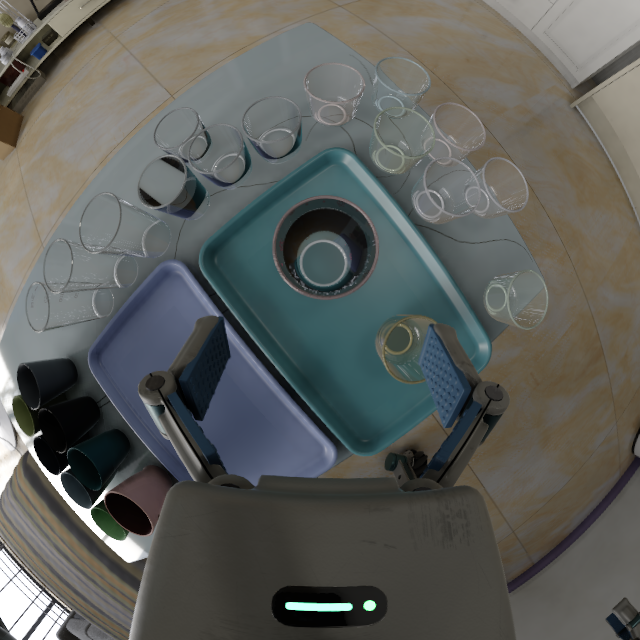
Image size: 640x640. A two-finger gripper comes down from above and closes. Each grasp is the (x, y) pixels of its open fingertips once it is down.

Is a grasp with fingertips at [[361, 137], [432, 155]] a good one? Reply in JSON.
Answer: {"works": true}

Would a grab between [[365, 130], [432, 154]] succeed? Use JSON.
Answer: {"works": true}

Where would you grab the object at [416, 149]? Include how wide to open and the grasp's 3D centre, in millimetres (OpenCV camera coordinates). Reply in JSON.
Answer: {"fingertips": [[368, 122], [433, 158]], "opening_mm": 88, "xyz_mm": [96, -212, 281]}

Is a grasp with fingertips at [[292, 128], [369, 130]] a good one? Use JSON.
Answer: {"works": false, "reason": "slips"}

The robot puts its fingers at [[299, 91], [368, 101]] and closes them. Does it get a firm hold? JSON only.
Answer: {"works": true}

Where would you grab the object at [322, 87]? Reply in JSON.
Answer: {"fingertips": [[296, 95], [370, 100]]}

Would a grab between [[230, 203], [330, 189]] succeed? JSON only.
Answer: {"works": false, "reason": "slips"}

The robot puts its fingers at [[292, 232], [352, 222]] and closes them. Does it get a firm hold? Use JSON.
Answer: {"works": false, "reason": "too_narrow"}

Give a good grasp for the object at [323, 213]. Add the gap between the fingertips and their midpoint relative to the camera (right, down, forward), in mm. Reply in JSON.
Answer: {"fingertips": [[272, 272], [378, 273]], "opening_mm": 90, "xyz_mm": [5, -40, 236]}

